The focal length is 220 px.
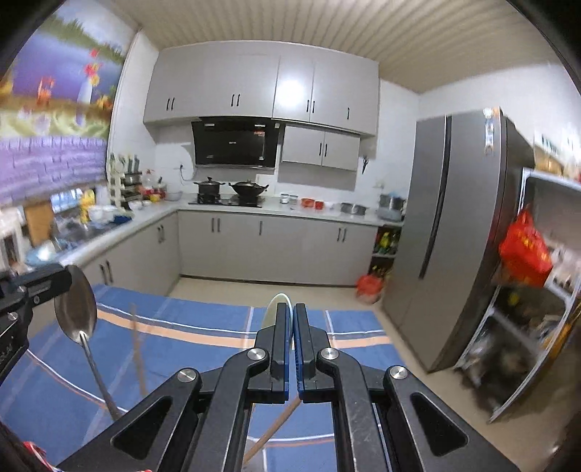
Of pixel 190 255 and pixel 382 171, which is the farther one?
pixel 382 171

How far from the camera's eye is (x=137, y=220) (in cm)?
130.1

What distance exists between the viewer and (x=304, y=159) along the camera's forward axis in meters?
2.100

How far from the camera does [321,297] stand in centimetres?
211.5

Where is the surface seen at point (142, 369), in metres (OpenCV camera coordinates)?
(-0.254, 0.207, 0.289)

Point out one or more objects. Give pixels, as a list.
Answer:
- metal spoon (75, 313)

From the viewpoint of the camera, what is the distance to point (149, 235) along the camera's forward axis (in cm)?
138.6

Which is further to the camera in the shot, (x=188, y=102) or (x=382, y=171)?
(x=382, y=171)

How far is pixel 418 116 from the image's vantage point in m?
2.220

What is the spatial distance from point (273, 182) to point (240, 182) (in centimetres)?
41.1

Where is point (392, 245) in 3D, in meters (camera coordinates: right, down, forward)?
(1.152, -0.066, 2.252)

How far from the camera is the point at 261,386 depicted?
2.68 inches

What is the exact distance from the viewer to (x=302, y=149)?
205.6 cm

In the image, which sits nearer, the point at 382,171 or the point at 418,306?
the point at 418,306

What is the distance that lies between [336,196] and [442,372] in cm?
212.3

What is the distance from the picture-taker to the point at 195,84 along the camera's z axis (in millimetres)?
1630

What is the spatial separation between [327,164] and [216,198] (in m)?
1.183

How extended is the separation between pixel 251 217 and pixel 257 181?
0.618 metres
